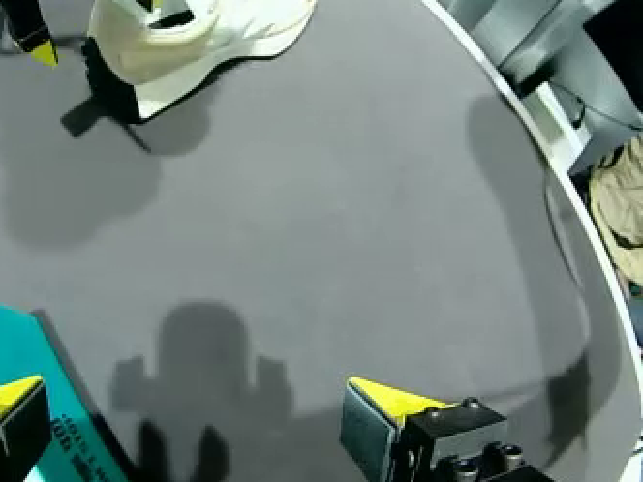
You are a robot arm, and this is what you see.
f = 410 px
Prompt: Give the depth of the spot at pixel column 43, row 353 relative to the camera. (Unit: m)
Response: The spot at pixel column 43, row 353 sits about 0.228 meters away.

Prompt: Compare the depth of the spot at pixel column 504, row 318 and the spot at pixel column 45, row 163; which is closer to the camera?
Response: The spot at pixel column 45, row 163, it seems.

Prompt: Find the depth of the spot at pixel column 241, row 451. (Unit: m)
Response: About 0.285 meters from the camera.

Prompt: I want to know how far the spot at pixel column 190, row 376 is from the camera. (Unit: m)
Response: 0.288 meters from the camera.

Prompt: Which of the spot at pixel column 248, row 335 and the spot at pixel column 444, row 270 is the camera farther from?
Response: It's the spot at pixel column 444, row 270.

